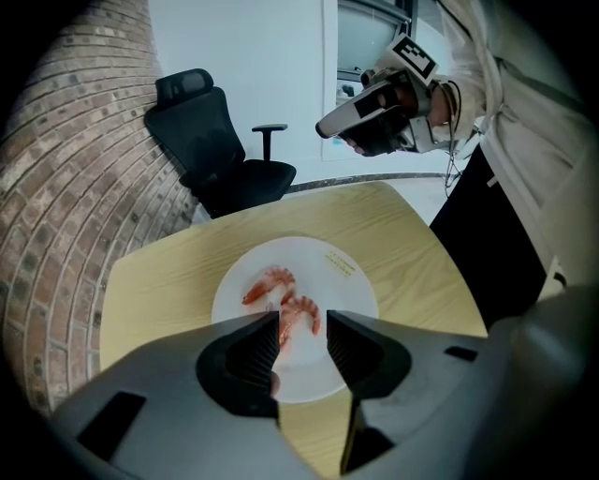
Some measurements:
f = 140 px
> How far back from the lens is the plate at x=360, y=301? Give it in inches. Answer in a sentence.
It's roughly 4.7 inches from the lens.
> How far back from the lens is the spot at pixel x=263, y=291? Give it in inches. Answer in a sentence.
It's roughly 5.2 inches from the lens.
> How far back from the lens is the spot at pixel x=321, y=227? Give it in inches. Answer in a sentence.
It's roughly 7.0 inches from the lens.
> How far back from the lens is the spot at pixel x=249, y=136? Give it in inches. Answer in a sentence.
It's roughly 34.7 inches from the lens.
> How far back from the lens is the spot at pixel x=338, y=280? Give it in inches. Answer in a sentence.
It's roughly 5.2 inches from the lens.
